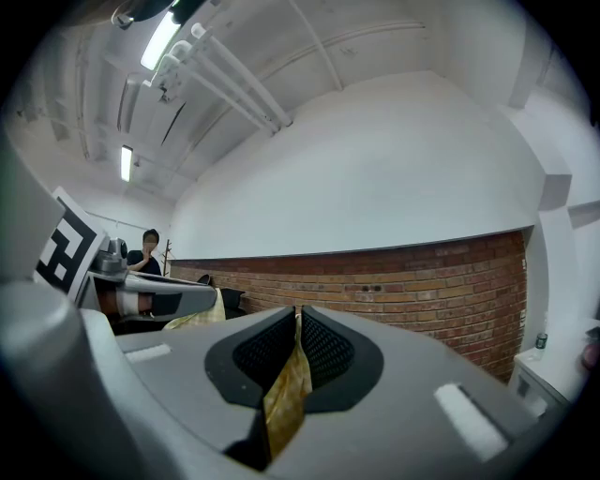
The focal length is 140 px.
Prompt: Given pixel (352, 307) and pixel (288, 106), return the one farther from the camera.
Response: Pixel (288, 106)

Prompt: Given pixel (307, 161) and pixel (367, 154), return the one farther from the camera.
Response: Pixel (307, 161)

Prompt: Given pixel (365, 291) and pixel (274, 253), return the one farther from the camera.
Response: Pixel (274, 253)

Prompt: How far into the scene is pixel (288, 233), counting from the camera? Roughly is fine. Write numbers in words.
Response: Nine hundred ninety-eight millimetres

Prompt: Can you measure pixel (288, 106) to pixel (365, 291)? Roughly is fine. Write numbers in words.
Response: One thousand nine hundred seventy millimetres

